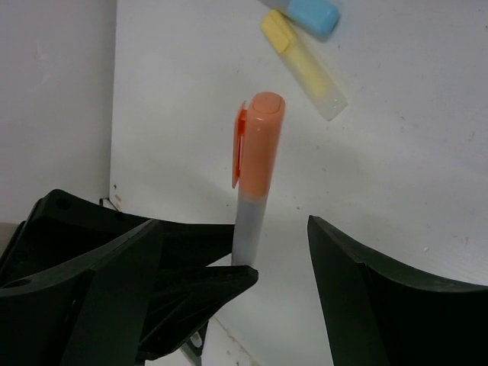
Does the yellow highlighter at pixel (313, 78) sit on the left-hand side of the gripper in this picture? No
What is the separation between the fingertips and the orange highlighter at pixel (258, 123)? I need it in centimetres. Estimated at 5.8 centimetres.
Quick check: fingertips to the yellow highlighter at pixel (313, 78), along the approach axis, how far? I need it in centimetres. The yellow highlighter at pixel (313, 78): 14.8 centimetres.
